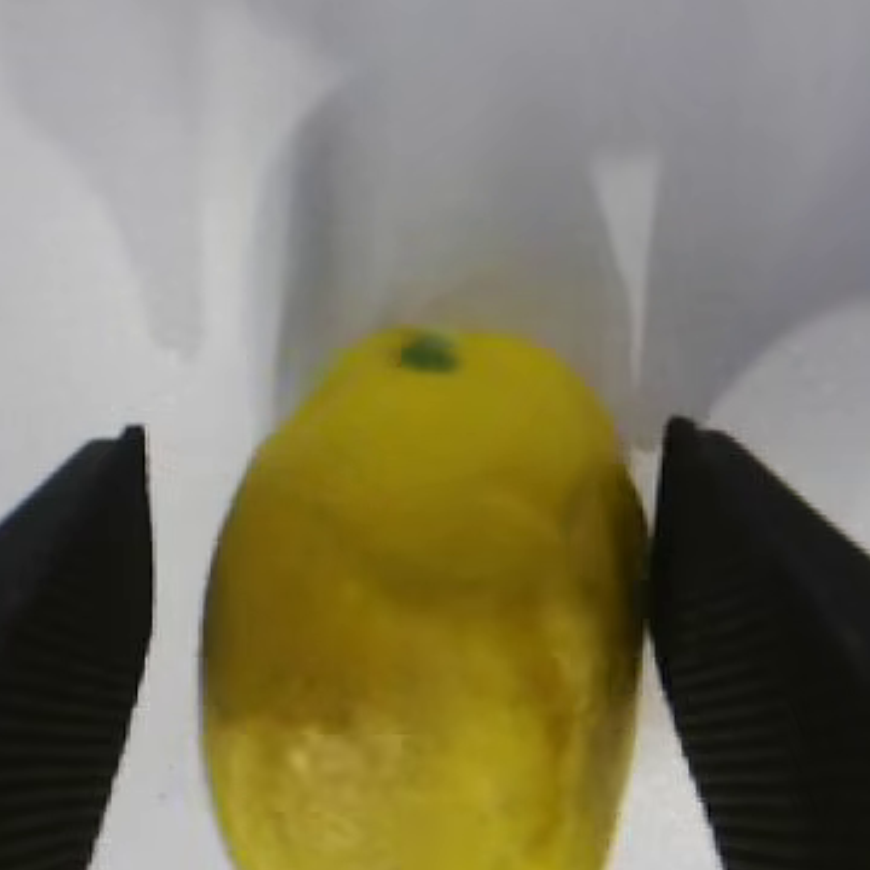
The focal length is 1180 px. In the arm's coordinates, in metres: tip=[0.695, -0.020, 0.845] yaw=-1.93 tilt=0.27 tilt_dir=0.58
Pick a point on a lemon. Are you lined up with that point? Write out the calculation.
Lemon: pixel (426, 627)
Where the gripper would land: (395, 514)
Error right in the image ≈ 0.007 m
Error up in the image ≈ 0.002 m
Image right, in the arm's axes = (cos(yaw), sin(yaw)) = (cos(-1.93), sin(-1.93)) = (-0.352, -0.936)
Image up, in the arm's axes = (-sin(yaw), cos(yaw)) = (0.936, -0.352)
Move = error right × image right + error up × image up = 0.007 × (-0.352, -0.936) + 0.002 × (0.936, -0.352) = (-0.001, -0.007) m
New position = tip + move = (0.695, -0.020) + (-0.001, -0.007) = (0.694, -0.027) m
Distance to move = √((-0.001)² + (-0.007)²) = 0.007 m
Lined up (within 0.02 m)? 0.007 < 0.02, so yes
